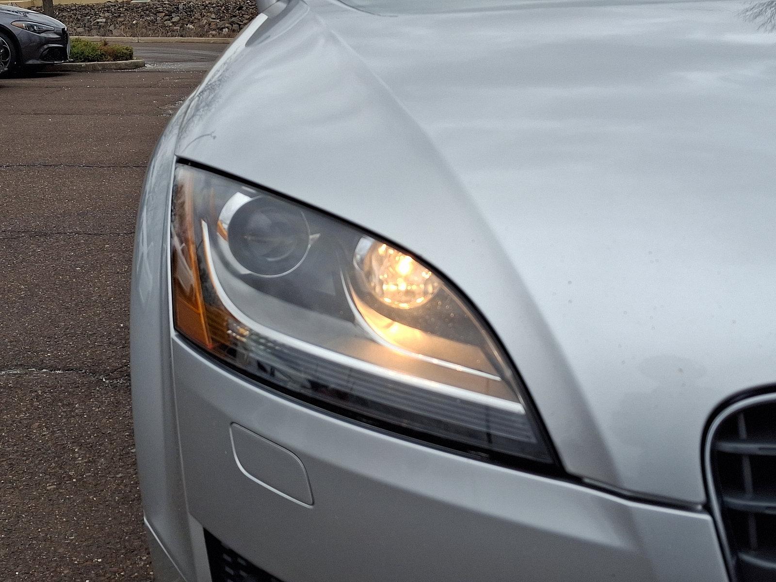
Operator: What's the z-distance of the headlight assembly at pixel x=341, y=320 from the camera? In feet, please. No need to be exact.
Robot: approximately 4 feet
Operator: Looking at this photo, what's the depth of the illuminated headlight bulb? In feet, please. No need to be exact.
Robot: approximately 4 feet
